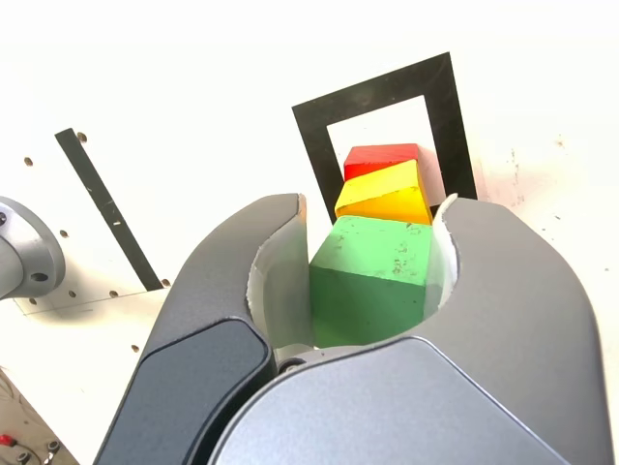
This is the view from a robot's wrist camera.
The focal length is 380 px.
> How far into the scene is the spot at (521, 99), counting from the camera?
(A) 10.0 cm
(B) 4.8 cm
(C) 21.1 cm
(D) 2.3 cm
(C) 21.1 cm
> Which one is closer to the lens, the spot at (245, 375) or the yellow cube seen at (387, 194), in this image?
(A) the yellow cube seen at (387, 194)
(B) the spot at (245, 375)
(B) the spot at (245, 375)
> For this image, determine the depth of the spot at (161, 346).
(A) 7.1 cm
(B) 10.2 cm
(A) 7.1 cm
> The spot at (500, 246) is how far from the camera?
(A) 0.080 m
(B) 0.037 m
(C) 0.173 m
(A) 0.080 m
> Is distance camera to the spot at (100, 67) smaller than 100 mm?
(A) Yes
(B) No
(B) No
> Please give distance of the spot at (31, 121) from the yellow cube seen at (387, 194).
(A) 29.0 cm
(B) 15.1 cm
(A) 29.0 cm
